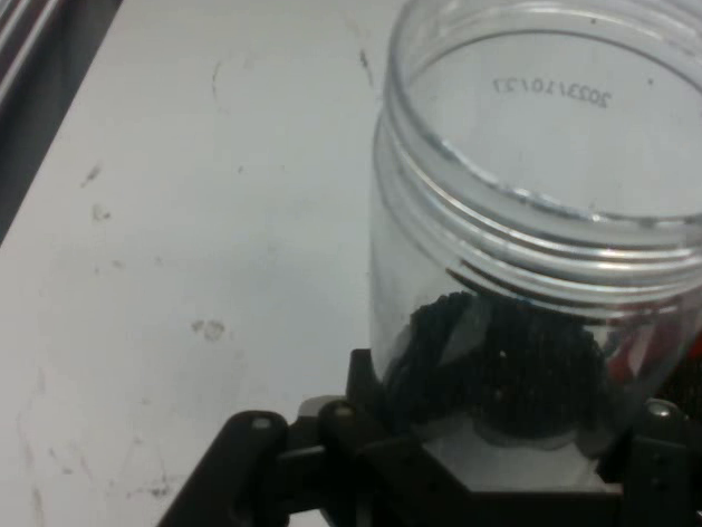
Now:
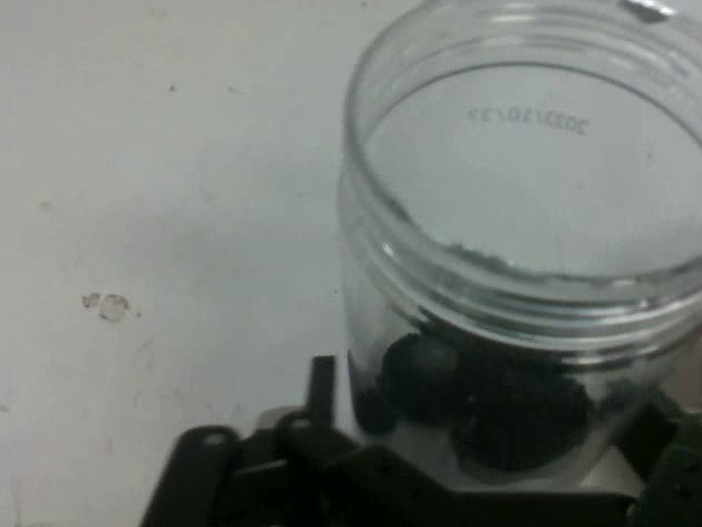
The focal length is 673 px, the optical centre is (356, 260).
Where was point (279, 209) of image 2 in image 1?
[324, 256]
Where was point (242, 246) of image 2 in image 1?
[299, 284]
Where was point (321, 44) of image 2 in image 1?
[348, 129]
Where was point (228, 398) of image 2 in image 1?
[297, 390]
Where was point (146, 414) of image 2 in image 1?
[243, 403]
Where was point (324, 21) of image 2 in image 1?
[349, 111]
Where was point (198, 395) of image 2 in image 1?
[277, 389]
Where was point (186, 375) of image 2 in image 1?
[268, 376]
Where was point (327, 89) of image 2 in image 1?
[354, 165]
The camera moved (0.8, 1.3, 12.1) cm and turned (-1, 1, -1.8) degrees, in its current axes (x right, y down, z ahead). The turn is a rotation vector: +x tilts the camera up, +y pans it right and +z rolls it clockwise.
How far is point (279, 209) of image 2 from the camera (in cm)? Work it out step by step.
In image 1: (324, 256)
Lens distortion: small
Without the rotation = (324, 256) rotated by (1, -1, 1.8) degrees = (313, 243)
Disparity in x = 313 − 279 = 34 px
Pixels from centre = 313 − 356 = -43 px
Depth = (focal length × move right − pixels from centre × move ahead) ÷ disparity = (673 × 0.8 − (-43) × 12.1) ÷ 34 = (538.4 − (-520.3)) ÷ 34 = 1058.7 ÷ 34 = 31.1 cm
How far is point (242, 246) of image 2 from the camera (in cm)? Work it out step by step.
In image 1: (299, 284)
Lens distortion: small
Without the rotation = (299, 284) rotated by (1, -1, 1.8) degrees = (287, 270)
Disparity in x = 287 − 242 = 45 px
Pixels from centre = 287 − 356 = -69 px
Depth = (focal length × move right − pixels from centre × move ahead) ÷ disparity = (673 × 0.8 − (-69) × 12.1) ÷ 45 = (538.4 − (-834.9)) ÷ 45 = 1373.3 ÷ 45 = 30.5 cm
